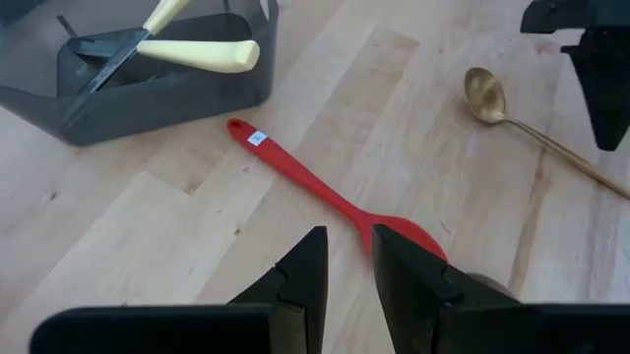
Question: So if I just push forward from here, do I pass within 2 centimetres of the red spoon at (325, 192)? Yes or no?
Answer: no

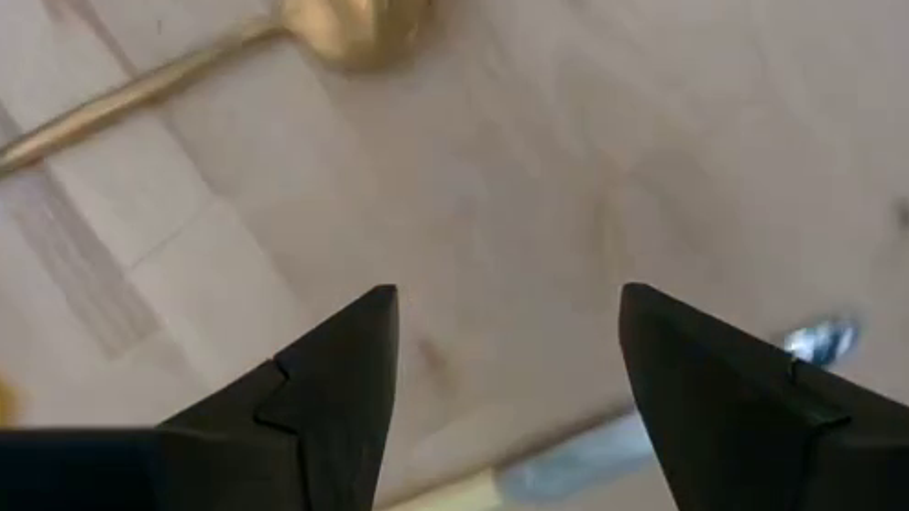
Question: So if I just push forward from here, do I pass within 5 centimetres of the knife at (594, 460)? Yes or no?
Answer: no

